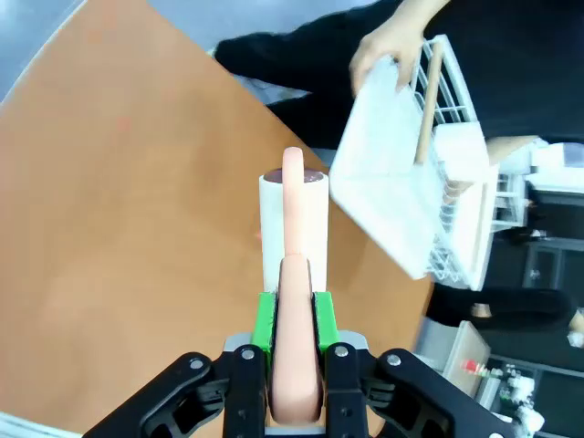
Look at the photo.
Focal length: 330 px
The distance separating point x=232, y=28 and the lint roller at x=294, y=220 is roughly 62.0 inches.
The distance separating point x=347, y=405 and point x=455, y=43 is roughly 23.5 inches.
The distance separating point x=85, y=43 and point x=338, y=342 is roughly 17.4 inches.
